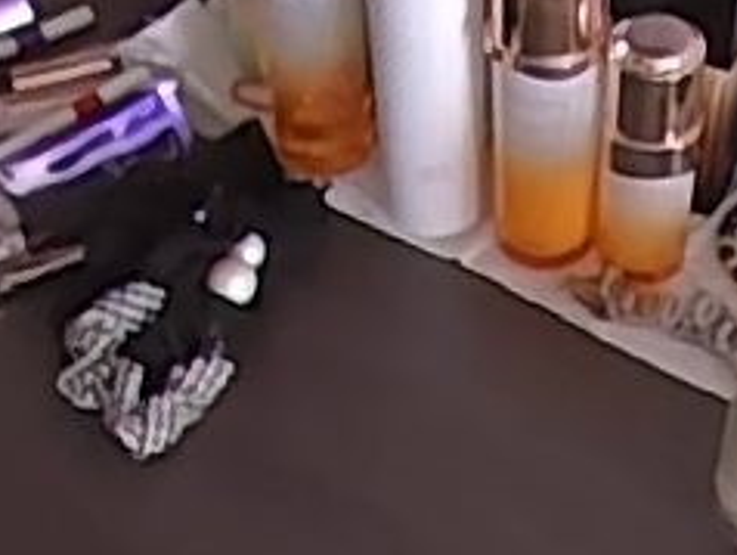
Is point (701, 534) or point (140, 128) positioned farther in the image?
point (140, 128)

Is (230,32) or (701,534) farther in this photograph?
(230,32)

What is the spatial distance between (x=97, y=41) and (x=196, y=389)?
251mm

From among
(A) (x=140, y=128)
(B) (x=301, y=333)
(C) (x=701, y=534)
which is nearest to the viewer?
(C) (x=701, y=534)

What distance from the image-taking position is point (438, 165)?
734 millimetres

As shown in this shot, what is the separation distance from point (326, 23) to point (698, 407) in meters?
0.233

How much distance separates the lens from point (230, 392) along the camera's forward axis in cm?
70.2

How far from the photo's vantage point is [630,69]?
25.75 inches

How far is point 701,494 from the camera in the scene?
66.1 cm

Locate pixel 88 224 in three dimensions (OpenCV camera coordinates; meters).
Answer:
(-0.120, -0.023, 0.749)

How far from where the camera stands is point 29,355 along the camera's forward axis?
0.734 meters

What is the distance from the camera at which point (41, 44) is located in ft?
2.855

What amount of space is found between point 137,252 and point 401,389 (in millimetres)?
121

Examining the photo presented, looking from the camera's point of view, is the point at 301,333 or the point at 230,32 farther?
the point at 230,32

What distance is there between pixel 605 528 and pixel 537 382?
8.1 centimetres

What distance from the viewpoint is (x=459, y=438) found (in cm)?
69.4

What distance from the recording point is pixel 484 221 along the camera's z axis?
74.5 cm

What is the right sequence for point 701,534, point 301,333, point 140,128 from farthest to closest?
point 140,128 → point 301,333 → point 701,534

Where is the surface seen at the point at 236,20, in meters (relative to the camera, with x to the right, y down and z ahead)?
(-0.063, -0.123, 0.834)

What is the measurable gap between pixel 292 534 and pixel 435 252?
158 mm

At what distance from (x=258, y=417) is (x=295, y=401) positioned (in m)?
0.017

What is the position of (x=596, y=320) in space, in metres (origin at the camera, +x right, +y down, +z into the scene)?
(0.096, 0.018, 0.726)

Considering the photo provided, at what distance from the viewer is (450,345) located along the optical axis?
73.1cm
